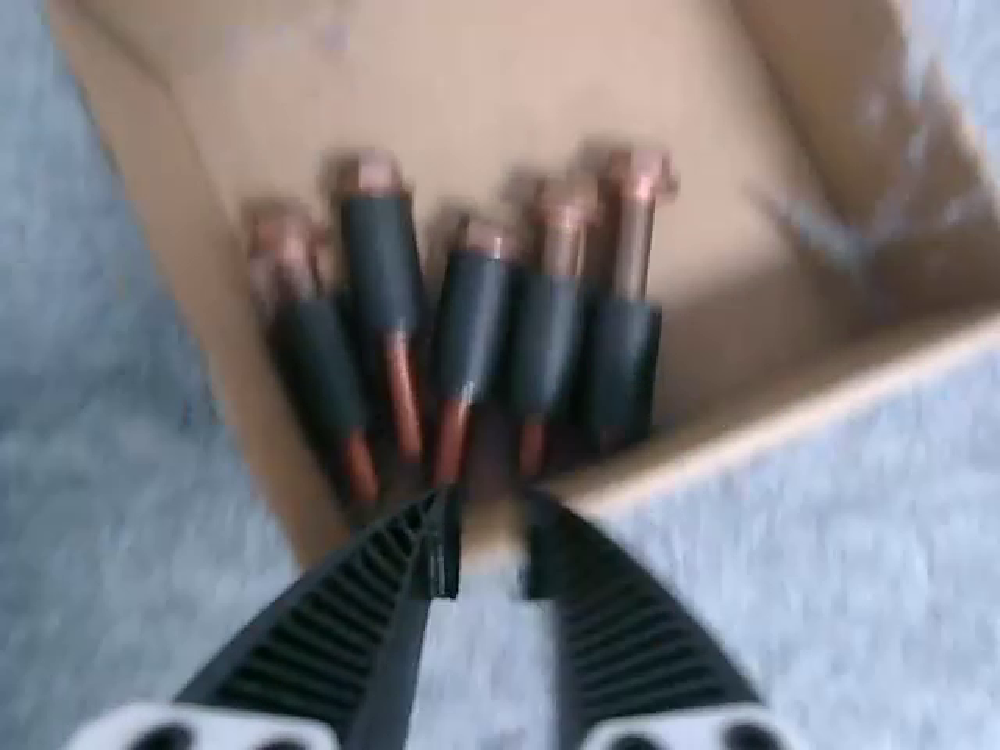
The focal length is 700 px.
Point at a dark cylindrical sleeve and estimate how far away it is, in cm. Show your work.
Location: (377, 222)
Edge pixels: (373, 196), (393, 329)
Apparent size = sqrt((393 - 373)^2 + (329 - 196)^2) = 134 px
Actual size: about 3.3 cm
Distance = focal length * actual size / apparent size = 700 * 3.3 / 134 = 17.2 cm
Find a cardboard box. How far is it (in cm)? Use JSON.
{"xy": [792, 108], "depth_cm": 18.4}
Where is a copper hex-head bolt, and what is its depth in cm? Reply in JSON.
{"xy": [641, 172], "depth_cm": 17.9}
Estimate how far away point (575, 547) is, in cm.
11.1
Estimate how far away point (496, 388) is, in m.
0.184
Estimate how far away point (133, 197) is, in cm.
14.4
